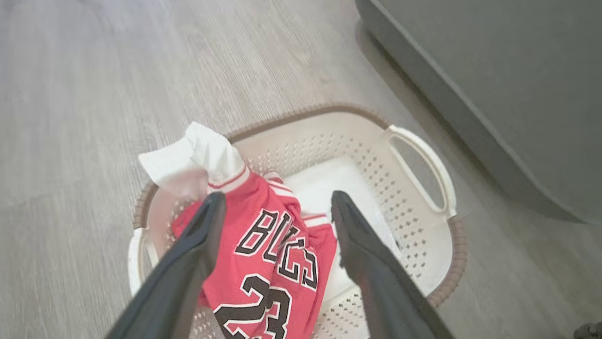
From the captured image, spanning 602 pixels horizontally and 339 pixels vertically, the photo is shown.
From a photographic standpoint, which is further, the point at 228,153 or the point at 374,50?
the point at 374,50

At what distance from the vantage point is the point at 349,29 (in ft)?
1.958

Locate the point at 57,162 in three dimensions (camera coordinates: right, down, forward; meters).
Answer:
(-0.400, -0.012, 0.403)

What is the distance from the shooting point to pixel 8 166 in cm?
39.0

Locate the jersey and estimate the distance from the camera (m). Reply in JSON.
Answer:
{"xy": [265, 268], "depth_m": 0.284}

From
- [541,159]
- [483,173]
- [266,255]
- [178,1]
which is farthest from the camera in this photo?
[178,1]

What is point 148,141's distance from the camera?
1.433 ft

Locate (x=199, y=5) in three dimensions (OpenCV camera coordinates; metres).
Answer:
(-0.231, -0.373, 0.580)

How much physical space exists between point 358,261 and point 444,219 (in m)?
0.236

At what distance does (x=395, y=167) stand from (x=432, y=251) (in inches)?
3.96

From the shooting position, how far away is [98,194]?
0.393 m

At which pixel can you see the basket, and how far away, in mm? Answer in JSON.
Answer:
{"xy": [417, 236], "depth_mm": 318}

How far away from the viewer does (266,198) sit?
0.313m

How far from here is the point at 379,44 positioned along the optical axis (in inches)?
23.00

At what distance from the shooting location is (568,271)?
0.434 meters

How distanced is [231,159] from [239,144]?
2.8cm

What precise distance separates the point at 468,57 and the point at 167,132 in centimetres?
46.8

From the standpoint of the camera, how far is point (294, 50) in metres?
0.556
